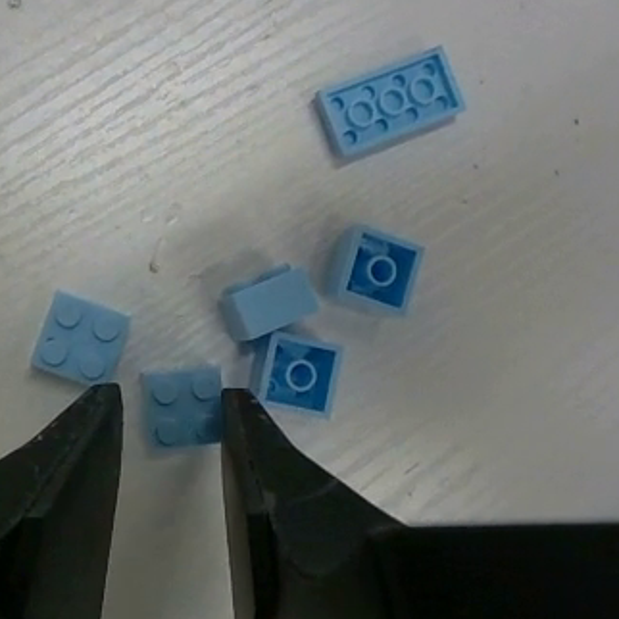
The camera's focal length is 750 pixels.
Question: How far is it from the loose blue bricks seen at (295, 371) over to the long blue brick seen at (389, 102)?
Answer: 2.6 inches.

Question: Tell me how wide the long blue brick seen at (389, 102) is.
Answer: 0.7 inches.

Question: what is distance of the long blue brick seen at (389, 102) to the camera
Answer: 6.7 inches.

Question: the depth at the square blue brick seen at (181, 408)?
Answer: 6.2 inches.

